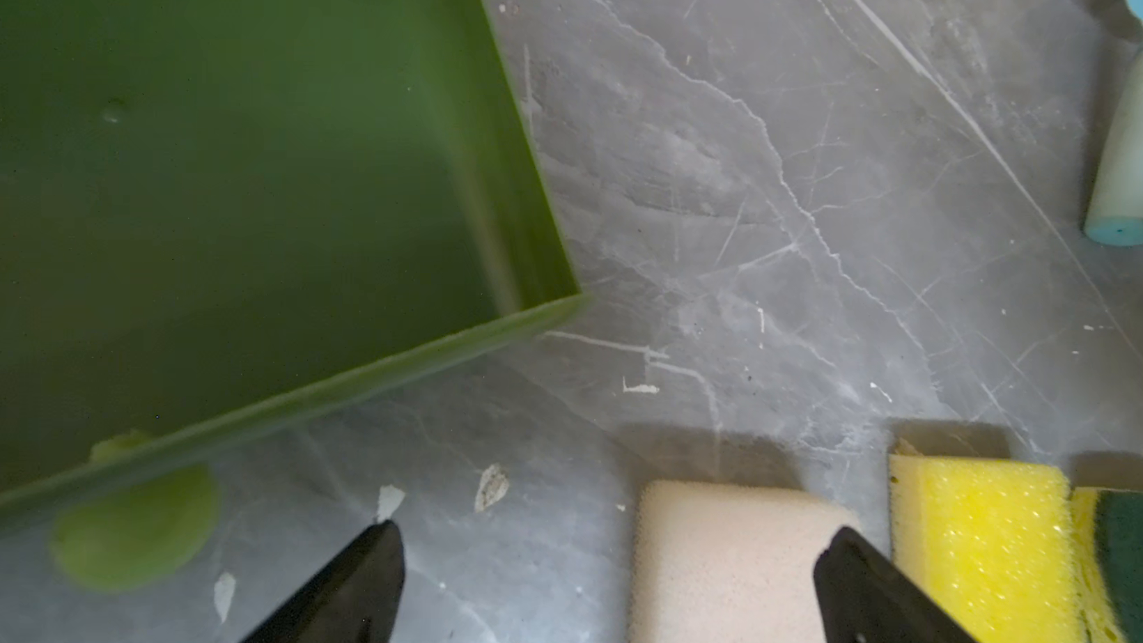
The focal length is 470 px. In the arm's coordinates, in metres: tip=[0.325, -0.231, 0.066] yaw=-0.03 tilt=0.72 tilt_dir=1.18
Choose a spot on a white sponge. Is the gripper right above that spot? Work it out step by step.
White sponge: at (726, 636)
Where the gripper would land: (547, 490)
Gap right in the picture ~ 0.049 m
Gap up in the picture ~ -0.036 m
Picture right, in the arm's axes = (cos(yaw), sin(yaw)) = (cos(-0.03), sin(-0.03)) = (1.000, -0.030)
Picture up, in the arm's axes = (-sin(yaw), cos(yaw)) = (0.030, 1.000)
Move = gap right * picture right + gap up * picture up = 0.049 * (1.000, -0.030) + (-0.036) * (0.030, 1.000) = (0.048, -0.037) m
Target = tip + move = (0.325, -0.231) + (0.048, -0.037) = (0.373, -0.268) m
Distance to move = sqrt(0.048**2 + (-0.037)**2) = 0.061 m
Lined up (within 0.02 m)? 0.061 >= 0.02, so no
